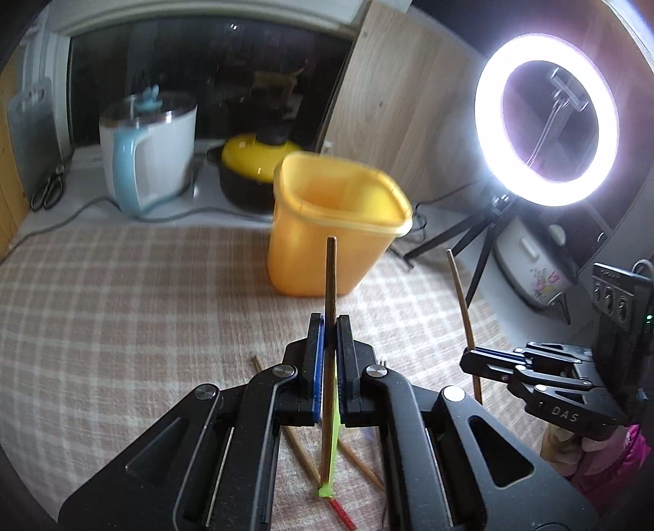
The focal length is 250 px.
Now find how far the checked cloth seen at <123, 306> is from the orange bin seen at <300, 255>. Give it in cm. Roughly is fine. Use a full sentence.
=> The vector from the orange bin seen at <300, 255> to the checked cloth seen at <123, 306> has a length of 22 centimetres.
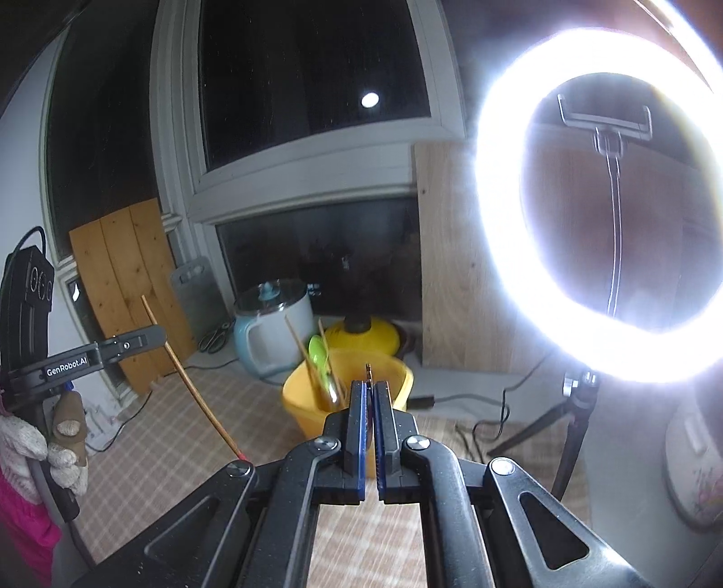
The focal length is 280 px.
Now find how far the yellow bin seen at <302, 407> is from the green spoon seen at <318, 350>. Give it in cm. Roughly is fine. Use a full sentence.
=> The vector from the green spoon seen at <318, 350> to the yellow bin seen at <302, 407> has a length of 9 centimetres.
